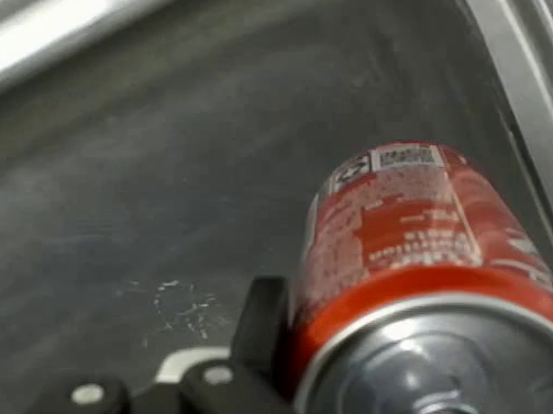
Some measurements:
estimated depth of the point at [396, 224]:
0.149 meters
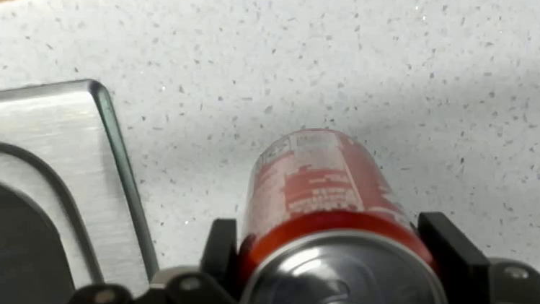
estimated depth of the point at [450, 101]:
0.277 meters
